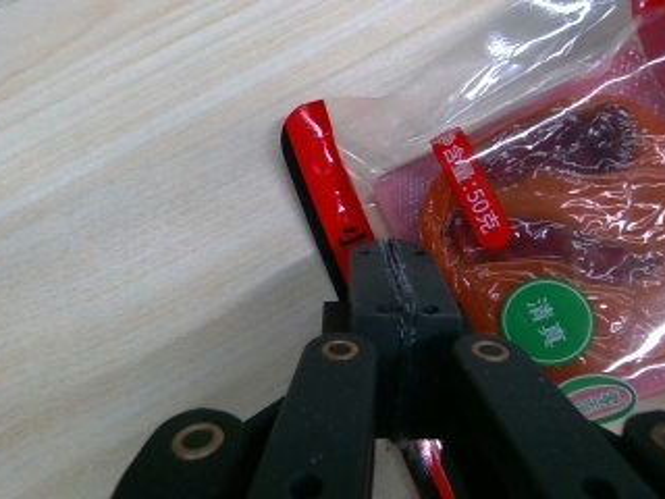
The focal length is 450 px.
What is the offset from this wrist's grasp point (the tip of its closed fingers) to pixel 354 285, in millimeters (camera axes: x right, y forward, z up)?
(-9, -28, 1)

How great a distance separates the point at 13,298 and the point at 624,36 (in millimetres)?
168

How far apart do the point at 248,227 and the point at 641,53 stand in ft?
0.37

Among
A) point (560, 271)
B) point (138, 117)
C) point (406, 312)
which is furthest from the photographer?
point (138, 117)

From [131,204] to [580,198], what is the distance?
0.361 feet

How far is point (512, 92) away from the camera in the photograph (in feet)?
0.38

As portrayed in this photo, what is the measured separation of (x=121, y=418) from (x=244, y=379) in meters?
0.03

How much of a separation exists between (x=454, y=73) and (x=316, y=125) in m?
0.04

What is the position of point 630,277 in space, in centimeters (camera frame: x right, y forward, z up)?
(6.7, 9.8, -0.6)

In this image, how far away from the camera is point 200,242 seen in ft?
0.38

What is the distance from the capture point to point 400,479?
0.294ft

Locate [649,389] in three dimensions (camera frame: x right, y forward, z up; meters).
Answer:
(0.069, 0.095, -0.031)

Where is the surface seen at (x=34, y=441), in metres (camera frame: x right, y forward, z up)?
(-0.067, 0.103, -0.043)

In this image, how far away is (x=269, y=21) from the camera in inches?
5.23

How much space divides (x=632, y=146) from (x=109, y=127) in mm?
133

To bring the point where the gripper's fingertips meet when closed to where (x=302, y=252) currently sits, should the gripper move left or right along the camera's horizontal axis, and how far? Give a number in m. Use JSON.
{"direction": "left", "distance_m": 0.021}

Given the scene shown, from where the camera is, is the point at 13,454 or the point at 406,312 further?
the point at 13,454

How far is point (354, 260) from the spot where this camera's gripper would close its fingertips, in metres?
0.02

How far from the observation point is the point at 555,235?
10.0 cm

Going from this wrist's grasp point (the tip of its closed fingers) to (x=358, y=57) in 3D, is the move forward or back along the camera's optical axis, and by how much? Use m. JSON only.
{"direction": "forward", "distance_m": 0.019}

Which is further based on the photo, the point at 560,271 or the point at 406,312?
the point at 560,271

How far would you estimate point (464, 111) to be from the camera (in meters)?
0.11

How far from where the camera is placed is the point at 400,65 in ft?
0.43

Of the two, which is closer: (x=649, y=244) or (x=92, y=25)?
(x=649, y=244)

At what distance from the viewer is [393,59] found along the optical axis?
0.436 feet

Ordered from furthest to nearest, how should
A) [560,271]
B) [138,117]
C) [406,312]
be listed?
[138,117] > [560,271] > [406,312]

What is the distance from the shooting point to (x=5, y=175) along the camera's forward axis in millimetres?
116
